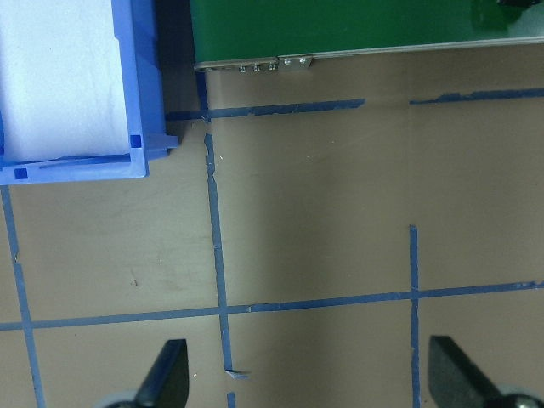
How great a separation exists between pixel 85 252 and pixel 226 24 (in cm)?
31.0

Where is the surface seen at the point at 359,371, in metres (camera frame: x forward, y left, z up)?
(0.510, -0.110, -0.214)

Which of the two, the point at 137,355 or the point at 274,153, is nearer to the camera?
the point at 274,153

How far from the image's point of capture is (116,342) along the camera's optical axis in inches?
19.41

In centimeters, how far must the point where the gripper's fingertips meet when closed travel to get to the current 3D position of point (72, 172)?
25.5

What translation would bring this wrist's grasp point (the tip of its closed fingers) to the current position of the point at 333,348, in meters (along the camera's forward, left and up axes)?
(0.344, -0.063, -0.125)

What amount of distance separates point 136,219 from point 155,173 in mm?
60

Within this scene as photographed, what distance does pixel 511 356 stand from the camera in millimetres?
515

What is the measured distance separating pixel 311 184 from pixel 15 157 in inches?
13.04

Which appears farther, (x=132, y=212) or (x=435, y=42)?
(x=132, y=212)

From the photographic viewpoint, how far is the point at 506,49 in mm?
455

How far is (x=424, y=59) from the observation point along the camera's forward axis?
0.453 metres

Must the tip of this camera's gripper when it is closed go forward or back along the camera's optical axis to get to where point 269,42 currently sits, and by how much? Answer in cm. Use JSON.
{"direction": "forward", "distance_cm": 21.4}

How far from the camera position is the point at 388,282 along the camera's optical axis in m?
0.493

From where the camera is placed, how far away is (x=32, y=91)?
1.384 feet

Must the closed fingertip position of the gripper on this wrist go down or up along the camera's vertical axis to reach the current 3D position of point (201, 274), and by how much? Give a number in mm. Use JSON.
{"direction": "down", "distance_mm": 28}

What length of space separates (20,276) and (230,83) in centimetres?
34.3

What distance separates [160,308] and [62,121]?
24.4 centimetres

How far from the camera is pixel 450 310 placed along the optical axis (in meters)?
0.502

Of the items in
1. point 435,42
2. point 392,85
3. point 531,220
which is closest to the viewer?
point 435,42

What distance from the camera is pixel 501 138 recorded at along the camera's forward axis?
18.55 inches

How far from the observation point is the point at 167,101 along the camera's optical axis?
45.0cm

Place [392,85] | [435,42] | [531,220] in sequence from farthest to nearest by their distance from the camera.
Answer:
[531,220]
[392,85]
[435,42]

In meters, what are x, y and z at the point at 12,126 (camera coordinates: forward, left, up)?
(0.426, 0.284, 0.086)

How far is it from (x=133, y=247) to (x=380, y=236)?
300 mm

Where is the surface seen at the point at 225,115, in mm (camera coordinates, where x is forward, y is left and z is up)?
(455, 56, 104)
